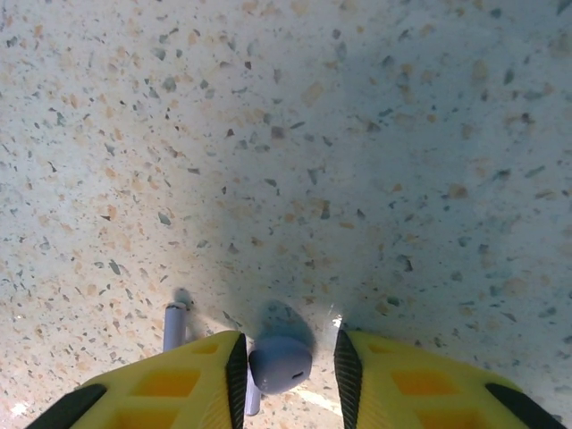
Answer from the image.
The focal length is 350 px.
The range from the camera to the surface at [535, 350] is 0.08 m.
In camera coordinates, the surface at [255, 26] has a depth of 0.07 m.
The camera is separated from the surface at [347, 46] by 0.07 m.
